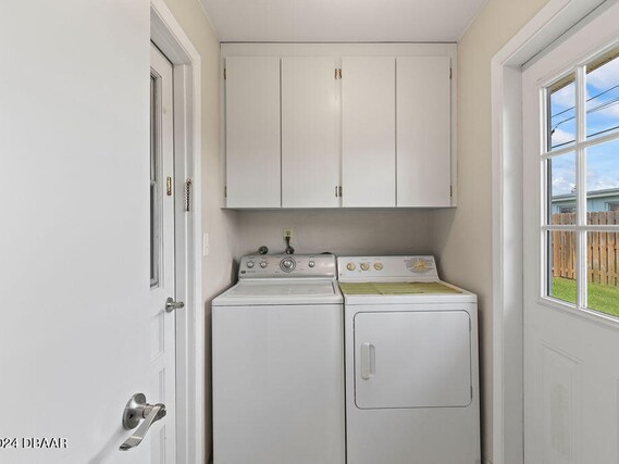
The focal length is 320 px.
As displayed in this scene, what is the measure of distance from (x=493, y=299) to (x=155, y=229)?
5.17 feet

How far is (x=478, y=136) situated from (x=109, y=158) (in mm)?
1706

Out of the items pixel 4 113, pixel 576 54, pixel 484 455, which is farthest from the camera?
pixel 484 455

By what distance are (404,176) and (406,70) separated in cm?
65

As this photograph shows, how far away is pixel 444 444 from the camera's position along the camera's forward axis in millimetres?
1609

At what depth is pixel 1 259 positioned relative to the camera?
408 millimetres

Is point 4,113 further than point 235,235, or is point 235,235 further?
point 235,235

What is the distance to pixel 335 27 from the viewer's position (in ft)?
5.98

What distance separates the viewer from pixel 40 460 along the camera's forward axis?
450 millimetres

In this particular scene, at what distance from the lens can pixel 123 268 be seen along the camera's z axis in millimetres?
638

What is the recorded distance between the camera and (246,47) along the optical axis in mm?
1985

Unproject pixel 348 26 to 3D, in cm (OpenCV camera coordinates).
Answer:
(22, -116, 181)

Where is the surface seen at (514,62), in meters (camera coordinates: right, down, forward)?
(0.93, -0.77, 1.43)

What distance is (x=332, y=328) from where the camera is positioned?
1.67 metres

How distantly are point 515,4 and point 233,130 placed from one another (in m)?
1.54

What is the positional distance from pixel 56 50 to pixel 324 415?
173 centimetres

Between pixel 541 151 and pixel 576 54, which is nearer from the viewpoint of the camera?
pixel 576 54

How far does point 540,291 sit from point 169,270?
1.66m

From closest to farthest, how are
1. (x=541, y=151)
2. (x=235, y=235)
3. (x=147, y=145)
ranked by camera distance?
(x=147, y=145)
(x=541, y=151)
(x=235, y=235)

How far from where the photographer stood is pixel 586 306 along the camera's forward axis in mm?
1152

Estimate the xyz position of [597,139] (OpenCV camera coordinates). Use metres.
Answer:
(1.02, -0.33, 1.09)

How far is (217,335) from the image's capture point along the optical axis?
167cm

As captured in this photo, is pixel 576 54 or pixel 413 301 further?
pixel 413 301
